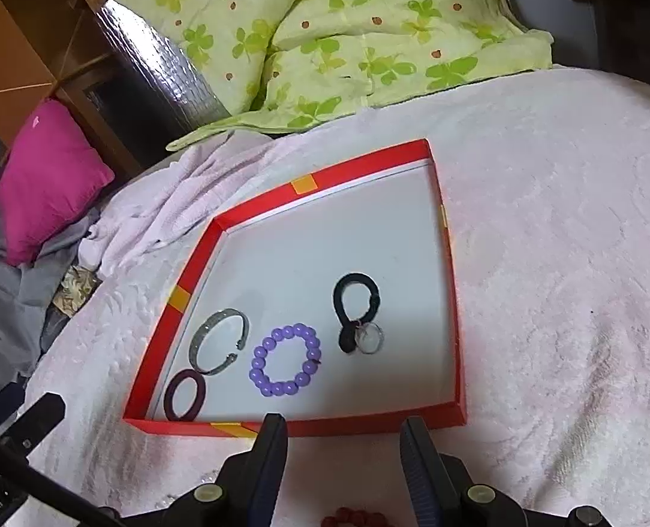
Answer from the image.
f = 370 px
> Along the camera's depth axis, how much farther is the surface at (355, 94) than the surface at (632, 253) (cm)?
Around 43.3 cm
> From the camera, how far is the surface at (474, 521) (cm)?
Around 6.1 cm
> What is the depth separation between the surface at (641, 456) and the surface at (333, 407), the farther of the two (cm)?
Around 10.0 cm
> Tell me the distance from the camera to the surface at (342, 240). Report lengths in cm.
Around 32.1 cm
